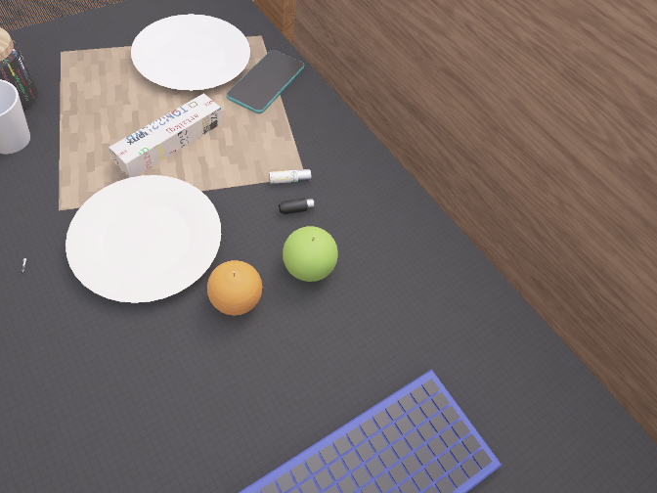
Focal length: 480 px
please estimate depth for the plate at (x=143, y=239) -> 0.674m.
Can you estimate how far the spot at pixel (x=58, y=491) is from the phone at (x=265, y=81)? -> 0.694m.
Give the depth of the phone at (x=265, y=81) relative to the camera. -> 0.869m.
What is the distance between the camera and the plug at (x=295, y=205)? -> 0.723m.
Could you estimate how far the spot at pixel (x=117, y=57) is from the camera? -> 0.867m.
